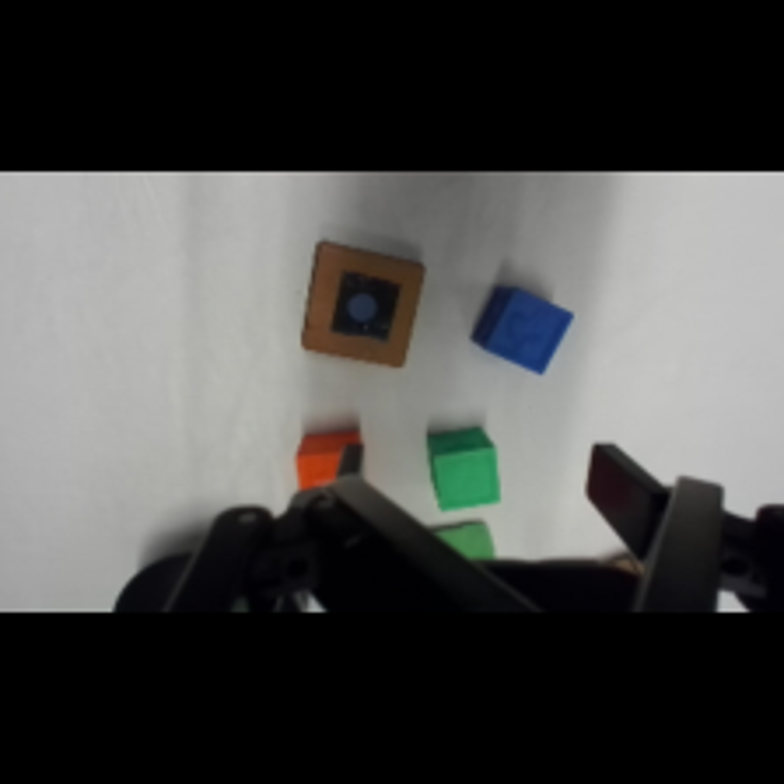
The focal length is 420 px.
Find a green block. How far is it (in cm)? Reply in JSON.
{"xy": [463, 467], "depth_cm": 36.2}
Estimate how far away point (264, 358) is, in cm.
38.5
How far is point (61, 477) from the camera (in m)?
0.40
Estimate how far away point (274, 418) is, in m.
0.41
